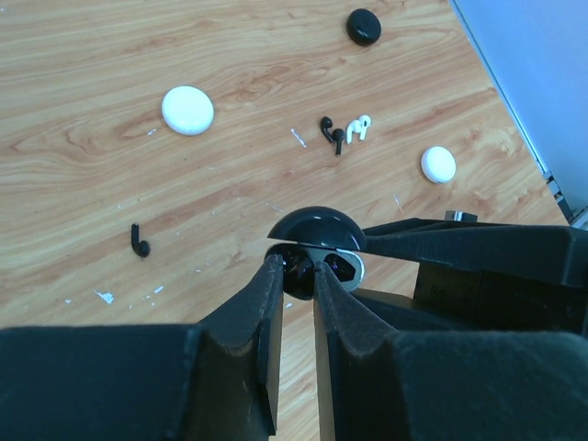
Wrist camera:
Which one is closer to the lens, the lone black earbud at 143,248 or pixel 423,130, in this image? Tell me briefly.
The lone black earbud at 143,248 sits closer.

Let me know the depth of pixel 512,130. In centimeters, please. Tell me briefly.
57.2cm from the camera.

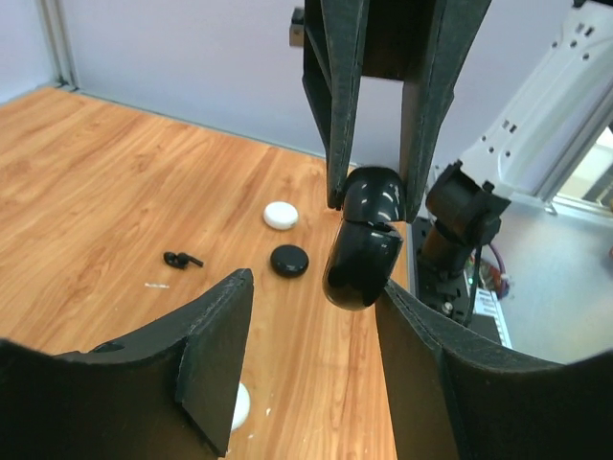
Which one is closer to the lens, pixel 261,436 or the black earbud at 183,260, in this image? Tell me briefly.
Pixel 261,436 sits closer.

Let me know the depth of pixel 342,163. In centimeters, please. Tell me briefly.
12.6cm from the camera.

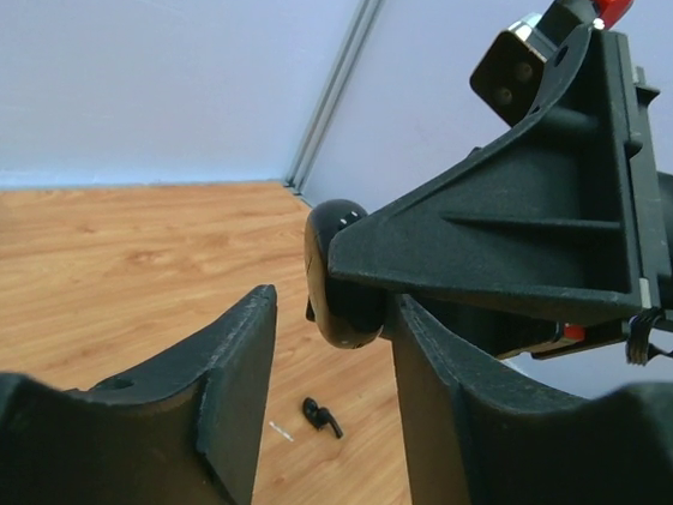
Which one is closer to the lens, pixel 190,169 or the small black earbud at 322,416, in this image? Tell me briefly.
The small black earbud at 322,416 sits closer.

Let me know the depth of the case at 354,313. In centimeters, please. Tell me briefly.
13.6cm from the camera.

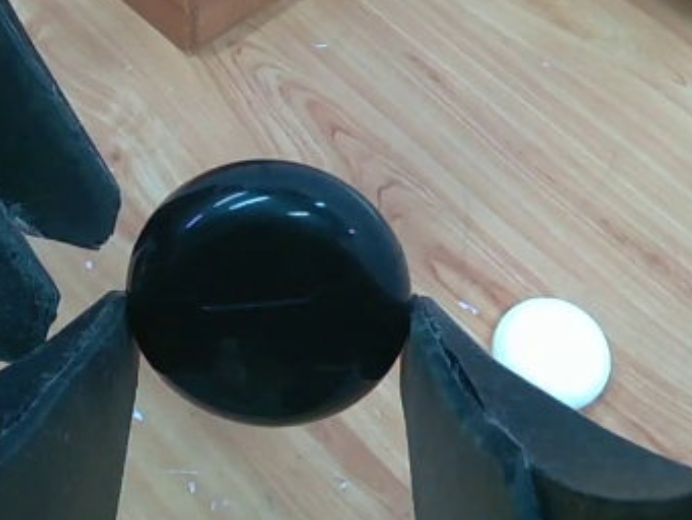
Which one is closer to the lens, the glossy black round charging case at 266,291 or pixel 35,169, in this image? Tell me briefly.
The glossy black round charging case at 266,291 sits closer.

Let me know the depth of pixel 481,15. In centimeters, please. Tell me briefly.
45.3cm from the camera.

